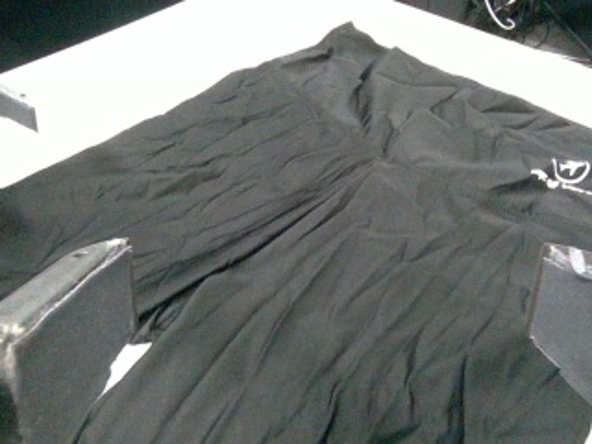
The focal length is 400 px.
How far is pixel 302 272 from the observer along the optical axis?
23.8cm

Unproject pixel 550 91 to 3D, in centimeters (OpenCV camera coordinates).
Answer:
(23.4, -12.0, 37.1)

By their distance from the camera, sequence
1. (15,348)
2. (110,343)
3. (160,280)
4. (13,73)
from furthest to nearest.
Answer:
(13,73) > (160,280) > (110,343) > (15,348)

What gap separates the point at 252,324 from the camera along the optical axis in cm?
22.0

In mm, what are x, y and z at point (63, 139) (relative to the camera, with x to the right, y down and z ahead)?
(-204, -72, 348)

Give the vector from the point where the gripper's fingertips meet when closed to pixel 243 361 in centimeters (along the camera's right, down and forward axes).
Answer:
(-3.4, 6.6, 9.5)

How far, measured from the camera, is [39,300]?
0.062 metres

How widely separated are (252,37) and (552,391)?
412 mm

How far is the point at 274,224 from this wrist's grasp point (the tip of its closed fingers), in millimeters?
148

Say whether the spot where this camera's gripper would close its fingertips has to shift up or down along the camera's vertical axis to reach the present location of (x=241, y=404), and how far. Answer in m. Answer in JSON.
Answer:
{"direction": "down", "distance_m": 0.082}

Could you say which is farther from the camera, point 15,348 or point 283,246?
point 283,246

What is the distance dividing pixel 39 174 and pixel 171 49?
206mm

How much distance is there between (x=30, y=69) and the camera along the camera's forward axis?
43.5 cm

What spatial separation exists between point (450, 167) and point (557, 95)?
0.178 m

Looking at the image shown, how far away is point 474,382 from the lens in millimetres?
191

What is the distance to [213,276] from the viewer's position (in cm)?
23.1

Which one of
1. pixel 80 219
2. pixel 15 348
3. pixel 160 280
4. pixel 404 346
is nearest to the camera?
pixel 15 348

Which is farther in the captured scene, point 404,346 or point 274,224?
point 274,224

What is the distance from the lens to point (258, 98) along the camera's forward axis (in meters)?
0.354

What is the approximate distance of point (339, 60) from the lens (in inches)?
15.50

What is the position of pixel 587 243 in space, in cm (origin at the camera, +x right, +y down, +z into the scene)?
(16.4, 1.2, 22.7)

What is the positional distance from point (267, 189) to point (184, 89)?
6.71 inches

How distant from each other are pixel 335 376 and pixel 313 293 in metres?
0.048

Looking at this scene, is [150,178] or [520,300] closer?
[520,300]

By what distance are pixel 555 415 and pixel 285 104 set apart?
279 mm

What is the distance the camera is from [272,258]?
0.244 metres

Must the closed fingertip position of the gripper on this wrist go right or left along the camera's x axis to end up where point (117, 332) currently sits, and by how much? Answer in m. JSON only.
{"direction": "left", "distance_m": 0.043}
